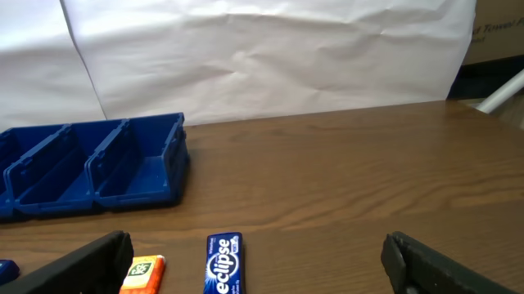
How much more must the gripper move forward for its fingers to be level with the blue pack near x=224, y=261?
Around 4.2 in forward.
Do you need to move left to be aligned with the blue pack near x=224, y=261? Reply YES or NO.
YES
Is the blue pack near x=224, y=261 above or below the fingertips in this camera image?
In the camera image, the blue pack near x=224, y=261 is below the fingertips.
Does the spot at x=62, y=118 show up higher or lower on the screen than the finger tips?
In the picture, the spot at x=62, y=118 appears higher than the finger tips.
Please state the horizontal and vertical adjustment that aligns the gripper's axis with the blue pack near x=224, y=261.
The gripper should go 1.5 in left and 5.9 in down.
